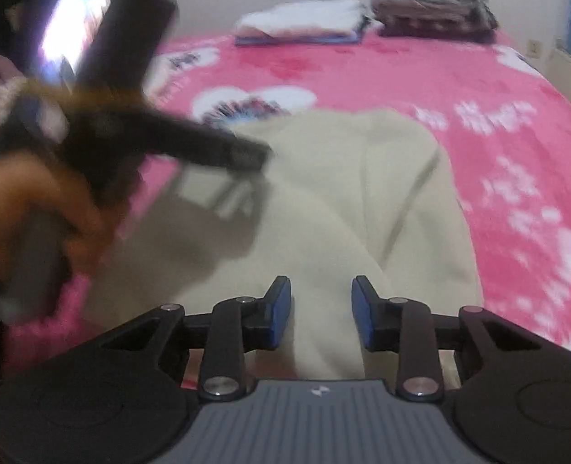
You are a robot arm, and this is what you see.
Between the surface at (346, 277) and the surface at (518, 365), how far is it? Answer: Straight line: 9.7 cm.
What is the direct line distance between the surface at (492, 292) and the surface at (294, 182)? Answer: roughly 14.7 cm
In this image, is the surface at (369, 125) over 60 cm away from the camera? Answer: No.
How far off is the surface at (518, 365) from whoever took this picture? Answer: 5.4 cm.
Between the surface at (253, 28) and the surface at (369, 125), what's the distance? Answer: That's roughly 56.3 cm.
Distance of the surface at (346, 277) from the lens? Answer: Around 14.8 cm.
